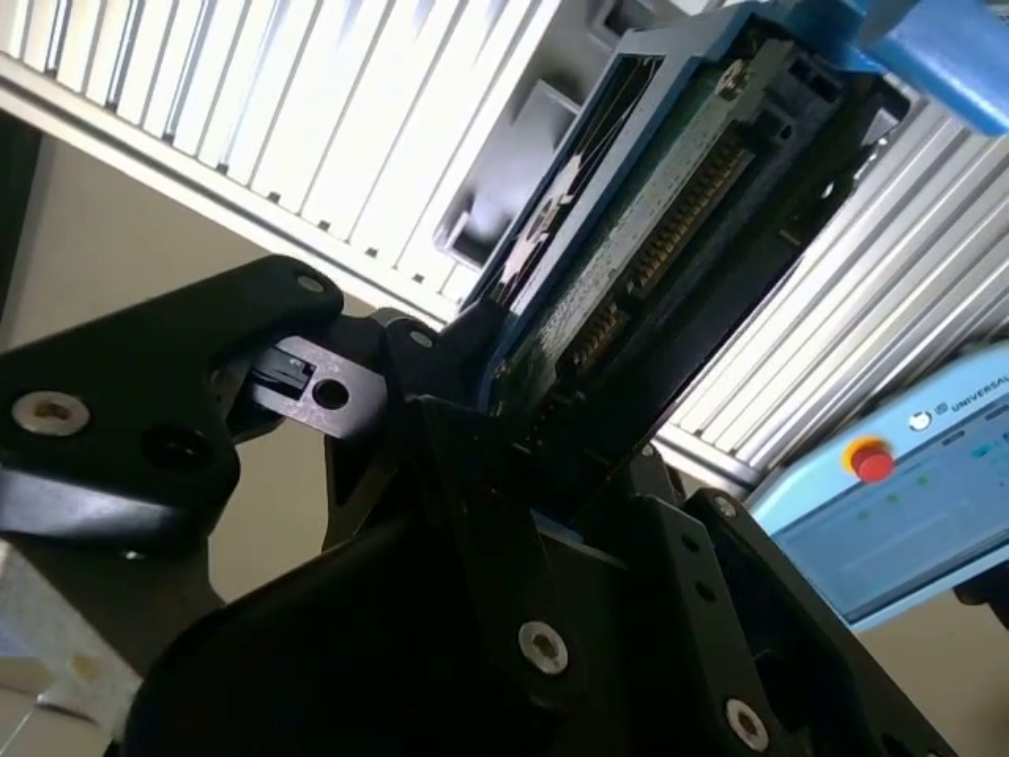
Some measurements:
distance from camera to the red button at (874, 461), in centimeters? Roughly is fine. 49 cm.
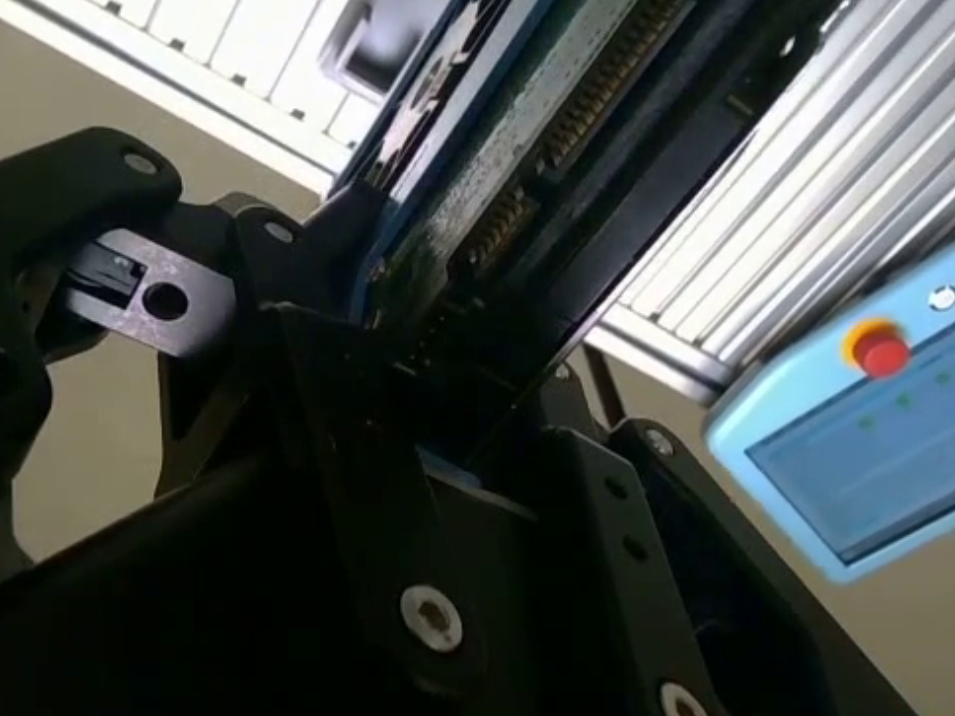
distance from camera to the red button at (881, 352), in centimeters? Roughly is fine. 48 cm.
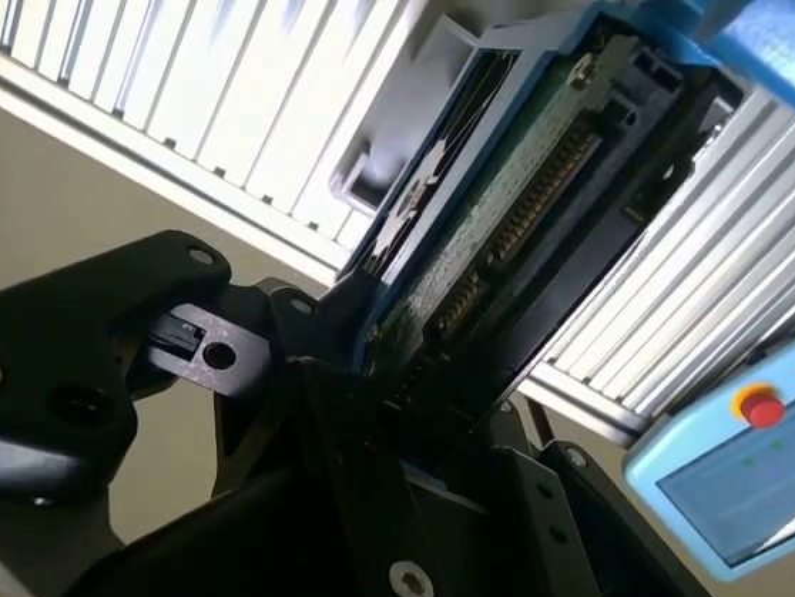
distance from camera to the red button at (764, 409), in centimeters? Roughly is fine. 45 cm.
